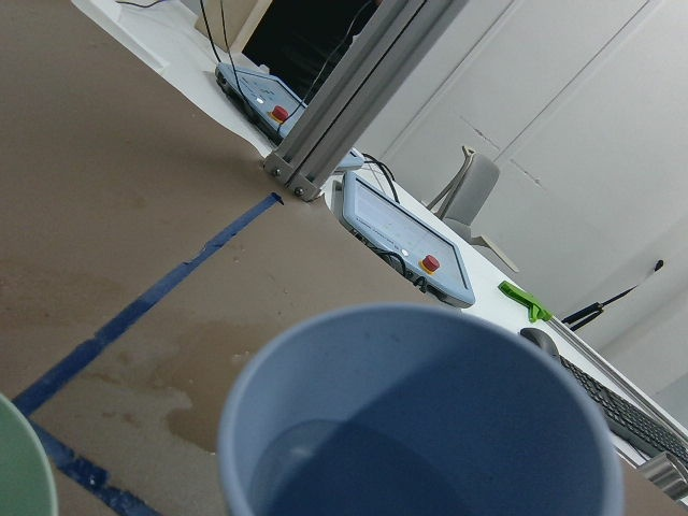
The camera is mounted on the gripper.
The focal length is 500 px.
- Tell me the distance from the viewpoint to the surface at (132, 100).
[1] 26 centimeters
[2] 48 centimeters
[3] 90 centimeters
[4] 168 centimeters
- [2] 48 centimeters
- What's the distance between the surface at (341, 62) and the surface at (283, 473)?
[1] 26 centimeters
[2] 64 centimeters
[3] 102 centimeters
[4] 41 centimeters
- [4] 41 centimeters
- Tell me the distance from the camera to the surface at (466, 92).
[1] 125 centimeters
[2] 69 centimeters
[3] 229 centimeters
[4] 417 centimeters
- [3] 229 centimeters
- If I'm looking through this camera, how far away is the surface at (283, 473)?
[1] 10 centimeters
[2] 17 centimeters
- [2] 17 centimeters
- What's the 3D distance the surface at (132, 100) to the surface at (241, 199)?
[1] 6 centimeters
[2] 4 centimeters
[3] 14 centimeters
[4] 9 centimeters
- [3] 14 centimeters
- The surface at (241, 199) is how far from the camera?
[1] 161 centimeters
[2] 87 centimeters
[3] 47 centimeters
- [3] 47 centimeters
